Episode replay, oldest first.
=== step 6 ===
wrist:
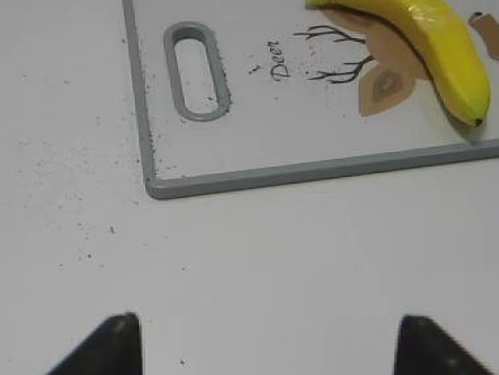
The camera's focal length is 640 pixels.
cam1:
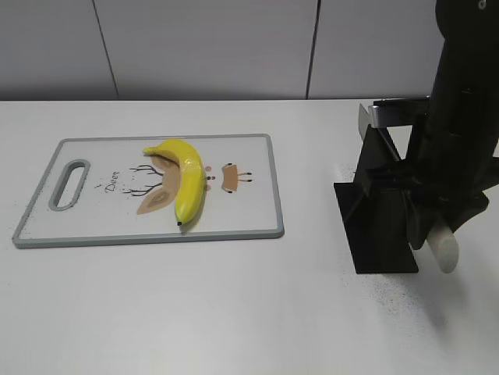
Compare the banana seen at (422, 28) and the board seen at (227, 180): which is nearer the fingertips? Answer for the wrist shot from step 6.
That would be the board.
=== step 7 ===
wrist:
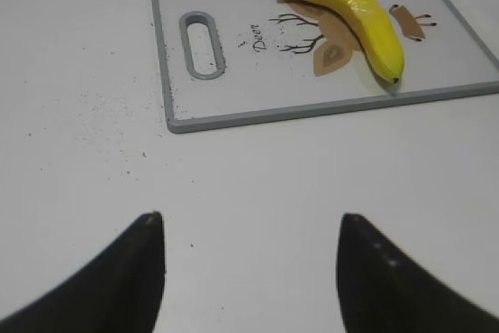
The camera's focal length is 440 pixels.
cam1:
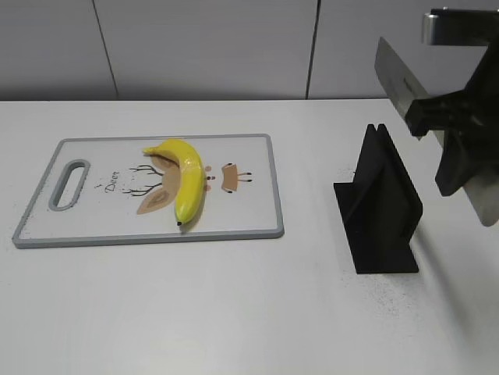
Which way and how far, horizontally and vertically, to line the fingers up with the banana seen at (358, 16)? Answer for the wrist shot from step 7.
Approximately 11.8cm to the right and 1.9cm up.
